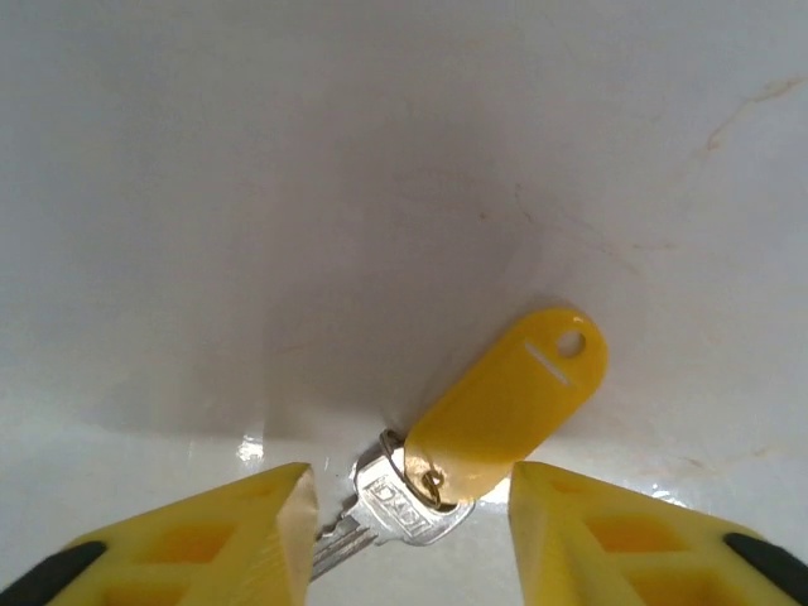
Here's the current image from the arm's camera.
Q: After a horizontal flip of the picture, which one should I tell a viewer is the leftmost, the silver key located at <385, 511> or the yellow tag located at <543, 369>?
A: The yellow tag
Q: With the camera turned upside down around its lens axis, which side of the yellow tag located at <543, 369> would the silver key located at <385, 511> be on, left or right?
A: Right
